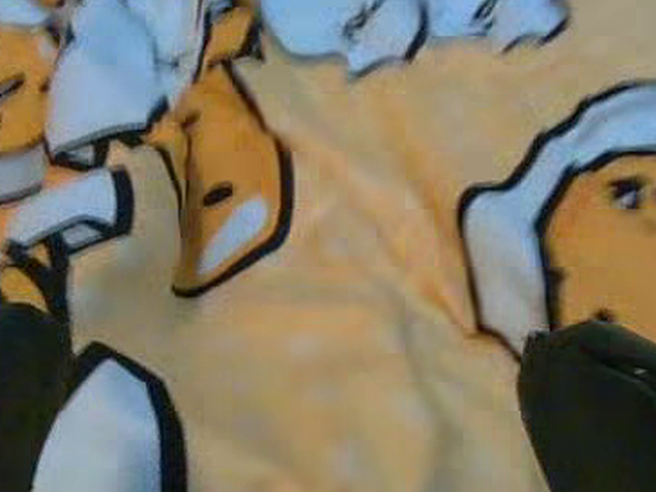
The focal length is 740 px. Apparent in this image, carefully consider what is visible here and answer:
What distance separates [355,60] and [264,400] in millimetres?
203

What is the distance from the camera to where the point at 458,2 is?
0.407 meters

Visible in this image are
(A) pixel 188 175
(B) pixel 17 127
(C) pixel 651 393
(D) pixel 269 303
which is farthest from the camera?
(B) pixel 17 127

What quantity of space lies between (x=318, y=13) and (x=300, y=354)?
0.741 ft

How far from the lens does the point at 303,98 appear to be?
0.330 m

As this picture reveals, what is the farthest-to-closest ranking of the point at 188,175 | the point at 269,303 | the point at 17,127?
the point at 17,127
the point at 188,175
the point at 269,303

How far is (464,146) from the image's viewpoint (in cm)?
31.2

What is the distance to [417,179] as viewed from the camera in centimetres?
29.7

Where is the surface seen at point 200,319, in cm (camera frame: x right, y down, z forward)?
(-4.3, 2.5, 24.2)

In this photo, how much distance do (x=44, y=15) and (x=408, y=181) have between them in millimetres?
251

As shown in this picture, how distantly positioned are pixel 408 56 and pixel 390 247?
137 mm

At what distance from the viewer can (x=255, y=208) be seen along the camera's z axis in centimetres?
28.2

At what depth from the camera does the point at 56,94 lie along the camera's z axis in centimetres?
30.3

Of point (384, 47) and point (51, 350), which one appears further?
point (384, 47)

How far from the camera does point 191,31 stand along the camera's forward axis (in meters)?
0.383

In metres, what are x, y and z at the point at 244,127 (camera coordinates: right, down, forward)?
(-0.036, -0.050, 0.312)

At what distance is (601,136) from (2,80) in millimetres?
289

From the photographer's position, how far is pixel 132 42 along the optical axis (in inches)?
14.42

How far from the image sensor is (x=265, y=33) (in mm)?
372

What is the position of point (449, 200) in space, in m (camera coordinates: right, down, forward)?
(0.045, -0.017, 0.287)

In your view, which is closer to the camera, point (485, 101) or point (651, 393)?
point (651, 393)

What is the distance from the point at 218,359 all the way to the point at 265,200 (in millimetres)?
76

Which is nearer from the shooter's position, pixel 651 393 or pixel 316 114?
pixel 651 393
